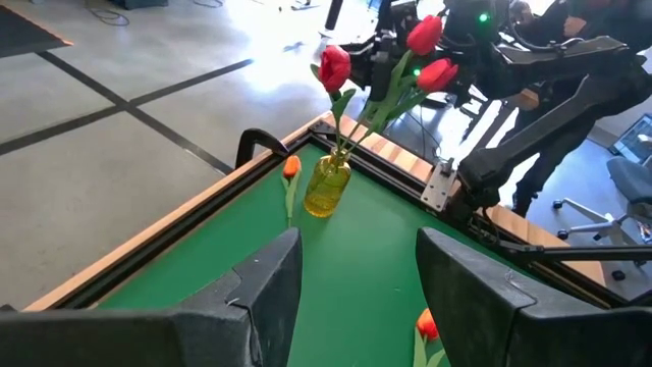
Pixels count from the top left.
1. What's the distance from the claw tips to the green leaf at (420, 347) in inches? Number only.
16.8
2. Is the yellow vase at (331, 174) still farther away than 8.2 inches along the line the tool tip is pointing?
Yes.
3. Could you work out how far sideways the hand needs to shift to line up with the yellow vase at (331, 174) in inches?
left: 0.3
